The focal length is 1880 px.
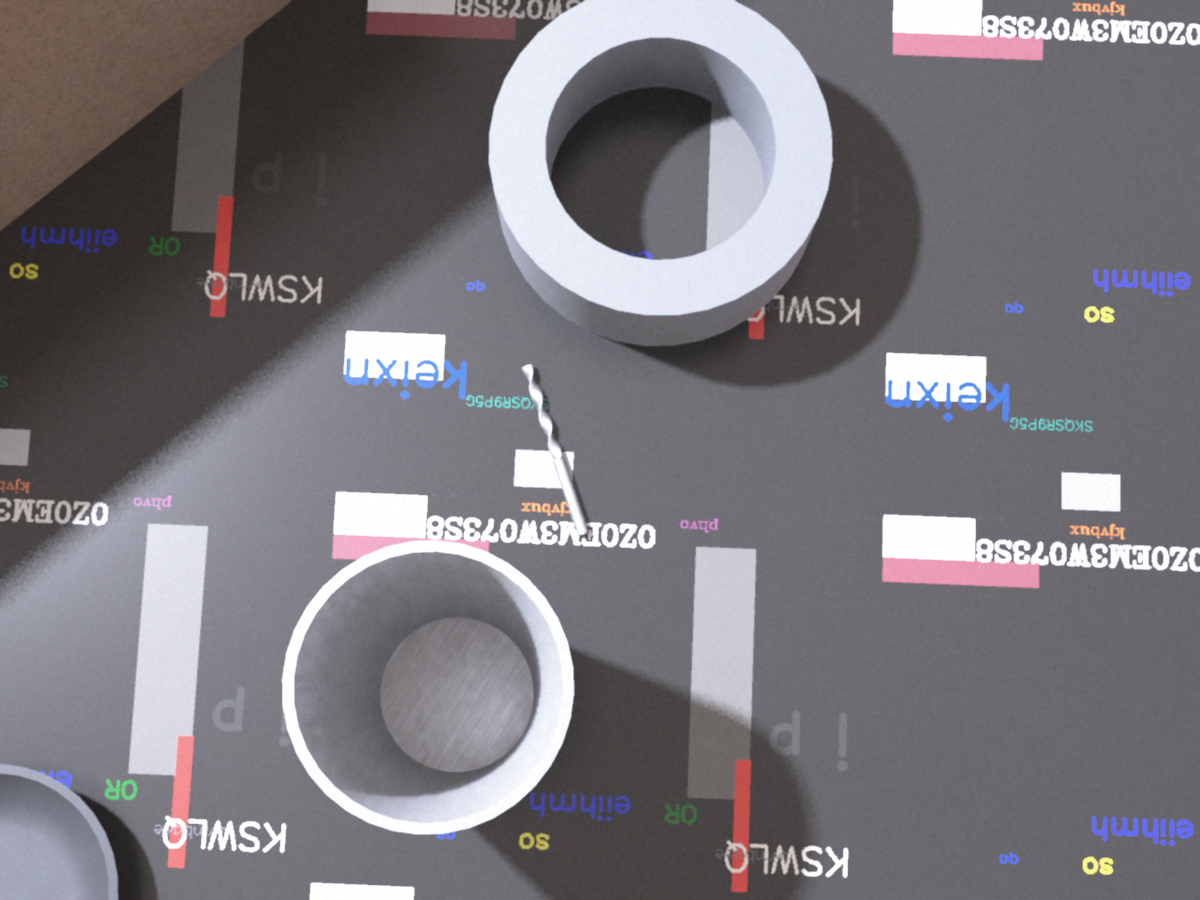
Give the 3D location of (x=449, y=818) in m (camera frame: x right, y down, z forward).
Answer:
(-0.043, 0.104, 0.532)

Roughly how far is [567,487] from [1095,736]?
0.198 metres

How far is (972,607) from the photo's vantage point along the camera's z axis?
2.107 ft

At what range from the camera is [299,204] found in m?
0.665

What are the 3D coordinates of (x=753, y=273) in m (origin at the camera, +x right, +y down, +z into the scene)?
(0.050, -0.057, 0.611)

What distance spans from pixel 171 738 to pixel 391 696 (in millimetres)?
76

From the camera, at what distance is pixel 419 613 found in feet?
2.031

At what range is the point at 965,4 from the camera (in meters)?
0.675

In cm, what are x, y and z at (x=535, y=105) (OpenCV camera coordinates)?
(-2.1, -11.4, 62.0)

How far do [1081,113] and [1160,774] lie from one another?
0.232 meters

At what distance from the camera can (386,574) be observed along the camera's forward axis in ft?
1.821

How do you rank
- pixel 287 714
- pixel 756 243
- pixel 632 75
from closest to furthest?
pixel 287 714, pixel 756 243, pixel 632 75

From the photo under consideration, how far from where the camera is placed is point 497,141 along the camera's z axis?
618mm

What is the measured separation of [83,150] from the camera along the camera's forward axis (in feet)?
2.159

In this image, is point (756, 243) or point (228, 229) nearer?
point (756, 243)

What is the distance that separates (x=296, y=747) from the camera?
530mm

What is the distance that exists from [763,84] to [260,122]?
0.182m

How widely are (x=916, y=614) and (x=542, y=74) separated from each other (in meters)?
0.222

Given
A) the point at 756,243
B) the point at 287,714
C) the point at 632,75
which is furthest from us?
the point at 632,75

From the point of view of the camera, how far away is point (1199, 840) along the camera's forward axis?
63.0 cm

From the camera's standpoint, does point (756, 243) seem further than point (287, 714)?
Yes

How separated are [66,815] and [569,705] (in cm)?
19.8
